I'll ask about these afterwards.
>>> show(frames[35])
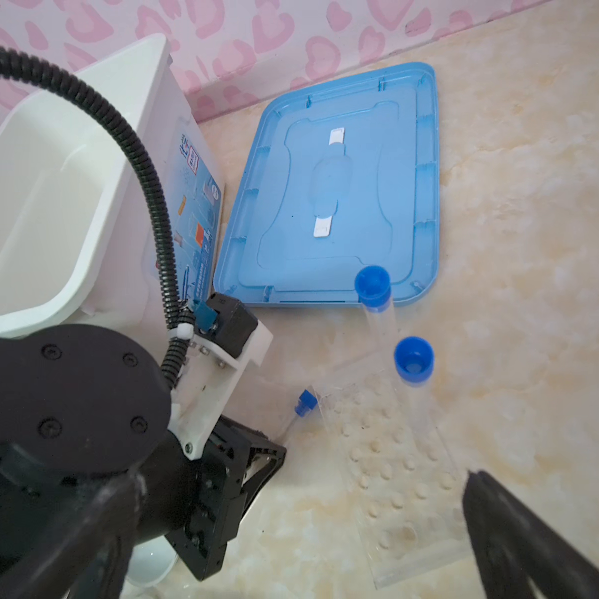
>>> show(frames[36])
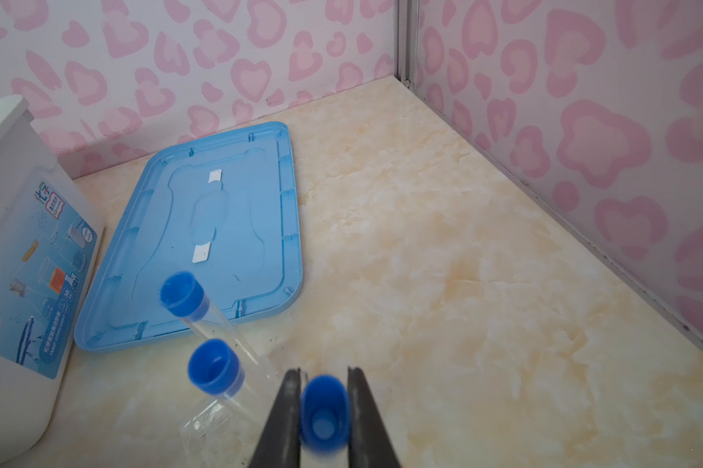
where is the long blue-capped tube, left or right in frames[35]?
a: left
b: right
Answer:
b
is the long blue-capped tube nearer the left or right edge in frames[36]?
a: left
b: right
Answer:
a
